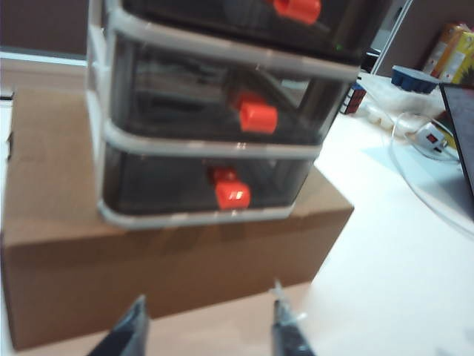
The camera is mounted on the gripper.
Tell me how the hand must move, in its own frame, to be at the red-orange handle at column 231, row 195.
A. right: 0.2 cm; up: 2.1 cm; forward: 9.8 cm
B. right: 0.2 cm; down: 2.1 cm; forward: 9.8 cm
B
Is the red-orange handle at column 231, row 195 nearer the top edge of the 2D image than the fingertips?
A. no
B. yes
B
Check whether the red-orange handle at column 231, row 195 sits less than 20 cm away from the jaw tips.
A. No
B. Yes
B
